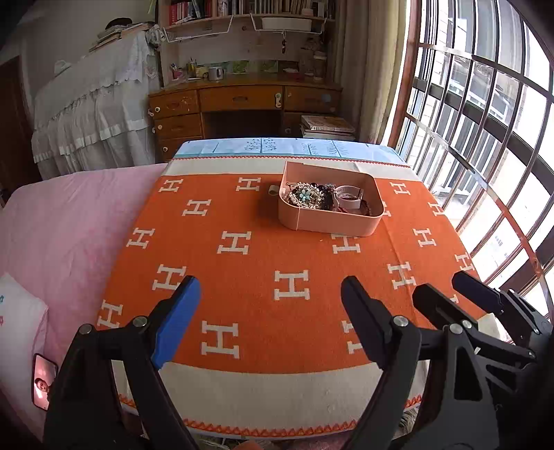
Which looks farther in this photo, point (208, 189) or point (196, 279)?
point (208, 189)

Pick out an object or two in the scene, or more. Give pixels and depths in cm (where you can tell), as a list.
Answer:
- pink rounded plastic tray (329, 222): 32.4 cm
- pale pink strap smartwatch (348, 196)

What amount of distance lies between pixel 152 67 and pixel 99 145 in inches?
26.43

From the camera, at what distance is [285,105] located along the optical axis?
3.672ft

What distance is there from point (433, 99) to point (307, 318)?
1010 millimetres

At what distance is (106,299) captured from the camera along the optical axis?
23.7 cm

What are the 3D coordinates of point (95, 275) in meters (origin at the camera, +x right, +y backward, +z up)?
(-0.460, -0.397, -0.151)

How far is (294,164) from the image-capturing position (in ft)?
1.328

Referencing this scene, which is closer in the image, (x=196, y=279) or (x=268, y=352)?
(x=196, y=279)

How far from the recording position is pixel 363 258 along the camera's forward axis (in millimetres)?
304

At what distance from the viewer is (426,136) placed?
713 mm

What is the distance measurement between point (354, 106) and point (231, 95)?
0.693m

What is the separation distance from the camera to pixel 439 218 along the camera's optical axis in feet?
1.203

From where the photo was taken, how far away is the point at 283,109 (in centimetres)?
114.5

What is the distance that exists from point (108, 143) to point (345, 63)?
64.18 inches

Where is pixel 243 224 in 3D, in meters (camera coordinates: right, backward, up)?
(-0.047, -0.354, -0.011)

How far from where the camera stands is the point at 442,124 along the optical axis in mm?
599

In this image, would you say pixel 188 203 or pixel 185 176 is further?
pixel 185 176
